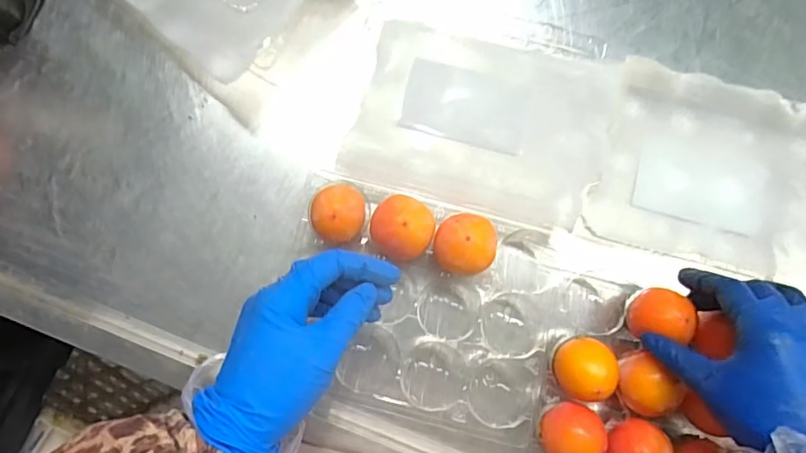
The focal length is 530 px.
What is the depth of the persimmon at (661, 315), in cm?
36.0
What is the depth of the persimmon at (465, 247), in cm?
36.4
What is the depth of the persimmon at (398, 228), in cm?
36.3
